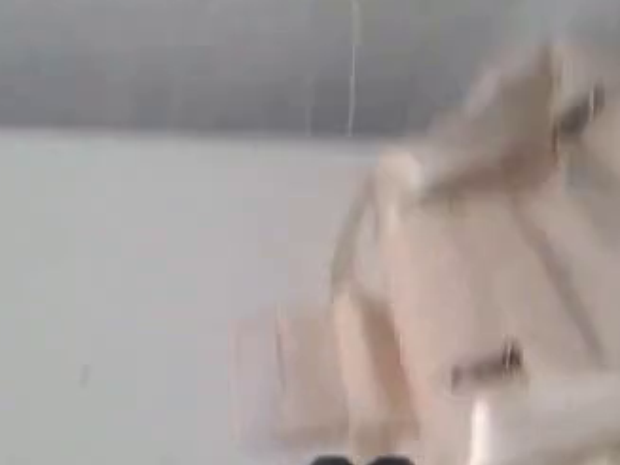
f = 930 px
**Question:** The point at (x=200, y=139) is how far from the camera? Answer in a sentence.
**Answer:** The camera is separated from the point at (x=200, y=139) by 71.2 cm.

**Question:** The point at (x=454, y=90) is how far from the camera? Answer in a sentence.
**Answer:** The camera is separated from the point at (x=454, y=90) by 72.1 cm.

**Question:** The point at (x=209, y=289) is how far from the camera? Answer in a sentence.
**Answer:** The camera is separated from the point at (x=209, y=289) by 56.9 cm.

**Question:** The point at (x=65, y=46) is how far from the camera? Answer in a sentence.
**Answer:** The camera is separated from the point at (x=65, y=46) by 67.4 cm.

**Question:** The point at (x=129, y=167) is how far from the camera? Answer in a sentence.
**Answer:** The camera is separated from the point at (x=129, y=167) by 67.2 cm.

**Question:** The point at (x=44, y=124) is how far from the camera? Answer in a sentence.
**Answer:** The camera is separated from the point at (x=44, y=124) by 71.7 cm.

